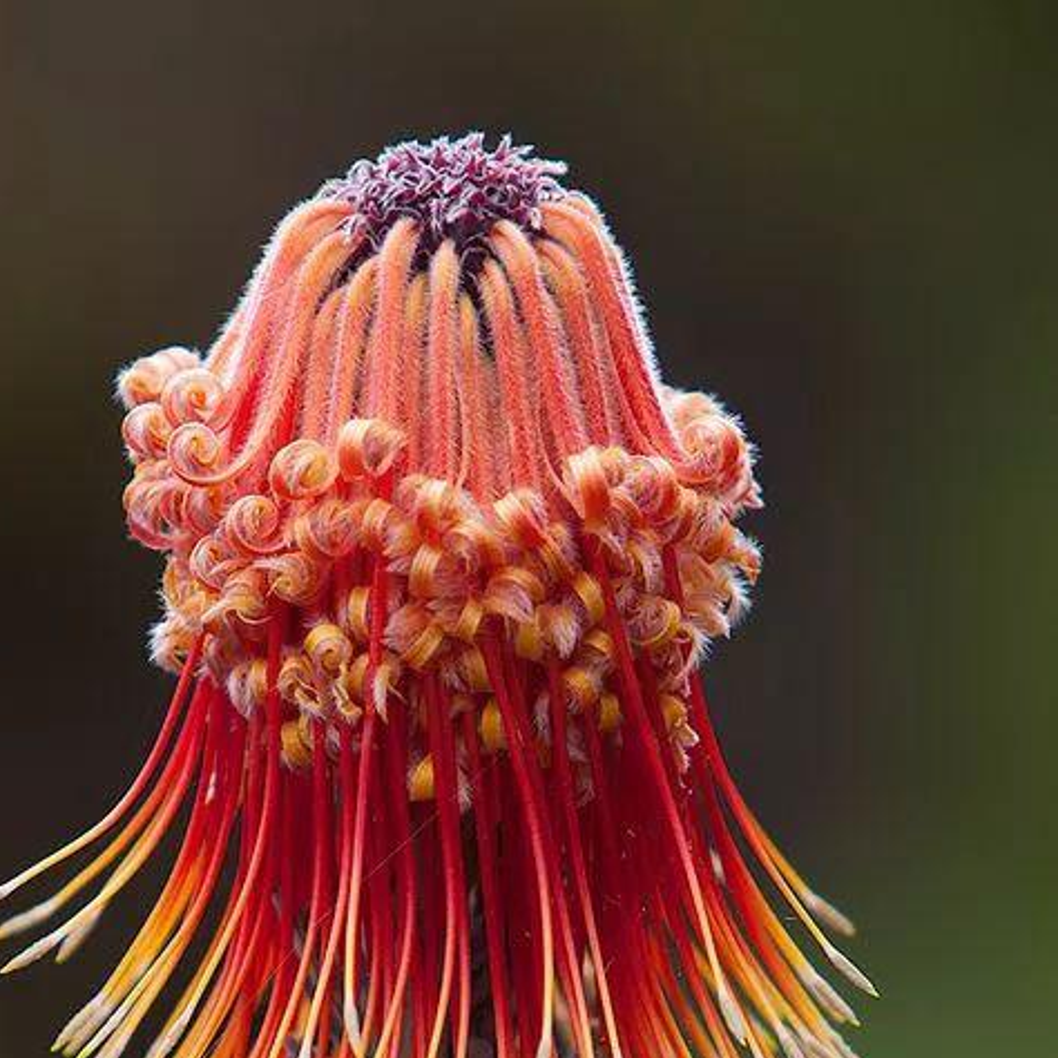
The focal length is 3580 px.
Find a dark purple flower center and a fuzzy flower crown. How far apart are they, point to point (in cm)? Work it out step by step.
Dark purple flower center: at (449, 190), depth ~ 29.7 cm
Fuzzy flower crown: at (440, 771), depth ~ 29.5 cm
Difference in the image plane ~ 4.8 cm
Depth difference = 29.7 - 29.5 = 0.2 cm
Distance = sqrt(difference in the image plane**2 + depth difference**2) = sqrt(4.8**2 + 0.2**2) = 4.8 cm
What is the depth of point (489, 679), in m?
0.294
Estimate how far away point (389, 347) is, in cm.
29.4
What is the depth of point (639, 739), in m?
0.301
